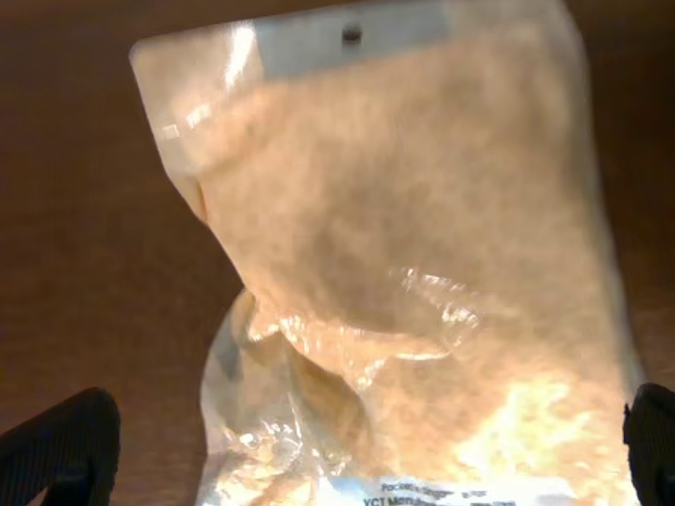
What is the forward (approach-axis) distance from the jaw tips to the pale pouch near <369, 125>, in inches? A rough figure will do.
4
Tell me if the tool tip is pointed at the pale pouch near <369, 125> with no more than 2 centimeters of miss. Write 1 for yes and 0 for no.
0
